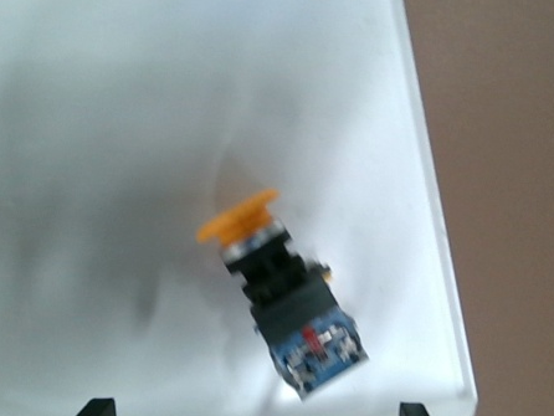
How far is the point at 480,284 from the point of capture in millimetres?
419

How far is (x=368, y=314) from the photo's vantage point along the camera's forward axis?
0.716ft

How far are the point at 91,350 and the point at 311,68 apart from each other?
0.526 ft

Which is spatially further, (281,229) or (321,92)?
(321,92)

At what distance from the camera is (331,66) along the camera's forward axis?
22.5 cm

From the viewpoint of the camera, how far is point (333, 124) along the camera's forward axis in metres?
0.22

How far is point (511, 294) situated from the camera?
0.42 meters

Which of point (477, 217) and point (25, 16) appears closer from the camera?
point (25, 16)

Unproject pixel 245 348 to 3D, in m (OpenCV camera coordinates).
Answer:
(-0.014, 0.063, 0.214)

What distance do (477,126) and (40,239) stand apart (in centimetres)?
37.2

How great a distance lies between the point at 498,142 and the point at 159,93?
1.085 feet

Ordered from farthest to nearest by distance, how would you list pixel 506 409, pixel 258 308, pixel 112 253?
pixel 506 409
pixel 112 253
pixel 258 308

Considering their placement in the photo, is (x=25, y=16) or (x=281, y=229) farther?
(x=25, y=16)

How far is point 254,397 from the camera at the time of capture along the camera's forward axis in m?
0.21

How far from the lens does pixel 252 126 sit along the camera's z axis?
22.1cm

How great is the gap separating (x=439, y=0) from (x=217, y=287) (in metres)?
0.37

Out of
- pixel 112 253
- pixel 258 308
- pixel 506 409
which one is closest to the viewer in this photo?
pixel 258 308

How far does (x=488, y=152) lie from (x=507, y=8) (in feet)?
0.45

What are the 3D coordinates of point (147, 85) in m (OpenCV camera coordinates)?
(-0.058, -0.055, 0.221)

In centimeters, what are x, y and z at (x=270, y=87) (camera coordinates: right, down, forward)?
(-0.3, -5.5, 22.3)

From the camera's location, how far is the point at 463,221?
42.5 cm

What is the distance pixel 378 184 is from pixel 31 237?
0.16 meters

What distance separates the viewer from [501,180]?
42.9 centimetres
